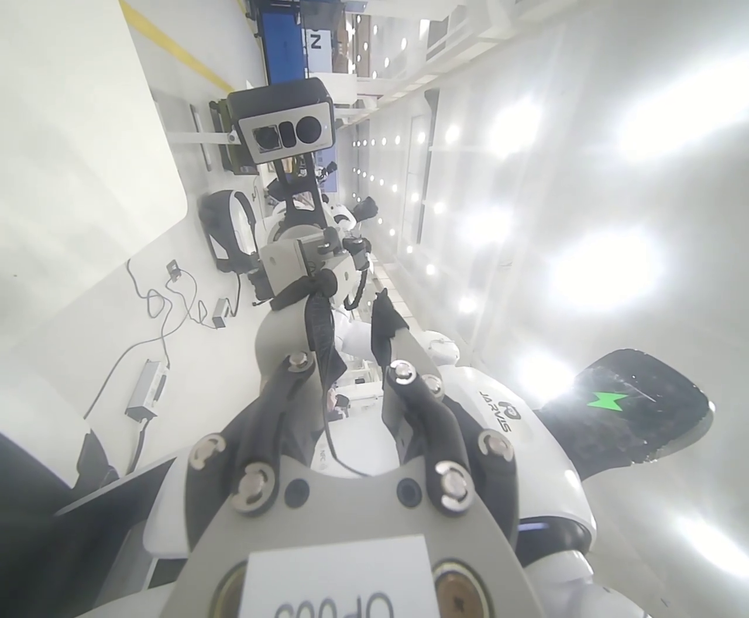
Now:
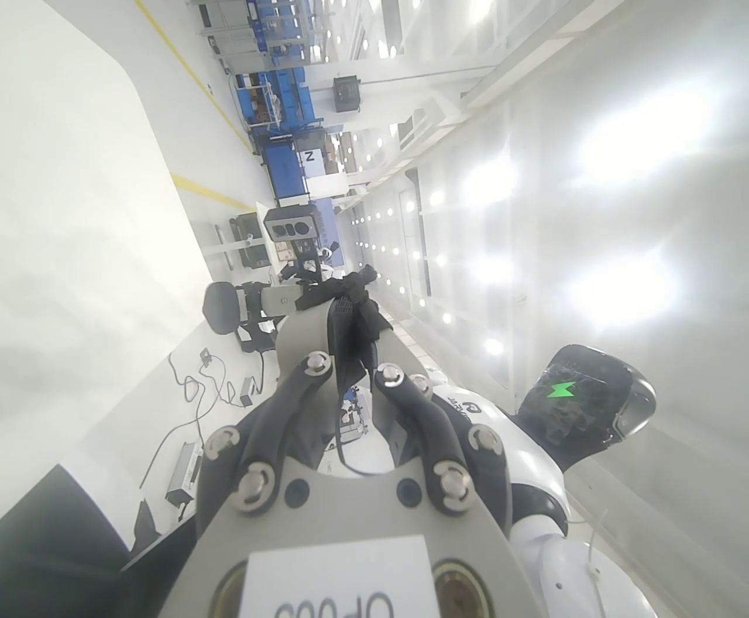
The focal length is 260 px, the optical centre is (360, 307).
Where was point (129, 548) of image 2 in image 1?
[70, 485]
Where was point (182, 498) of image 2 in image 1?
[144, 414]
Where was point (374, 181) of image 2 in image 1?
[387, 95]
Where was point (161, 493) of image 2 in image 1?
[120, 409]
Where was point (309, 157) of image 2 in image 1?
[315, 42]
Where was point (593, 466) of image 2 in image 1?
hidden
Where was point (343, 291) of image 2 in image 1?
moved
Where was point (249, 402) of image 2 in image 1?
[222, 325]
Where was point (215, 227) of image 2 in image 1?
[190, 108]
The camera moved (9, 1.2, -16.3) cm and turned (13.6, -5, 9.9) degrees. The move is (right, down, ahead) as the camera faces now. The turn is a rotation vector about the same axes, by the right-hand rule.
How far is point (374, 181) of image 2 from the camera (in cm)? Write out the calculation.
Match in image 1: (387, 95)
Lens distortion: small
Without the rotation = (387, 95) rotated by (-13.6, 5, -9.9) degrees = (377, 178)
Shift in x = 377 - 374 = 3 px, too small to triangulate
Estimated depth ≈ 732.8 cm
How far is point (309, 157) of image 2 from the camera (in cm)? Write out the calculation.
Match in image 1: (315, 42)
Lens distortion: small
Without the rotation = (315, 42) rotated by (-13.6, 5, -9.9) degrees = (312, 155)
Shift in x = 312 - 309 = 3 px, too small to triangulate
Estimated depth ≈ 620.2 cm
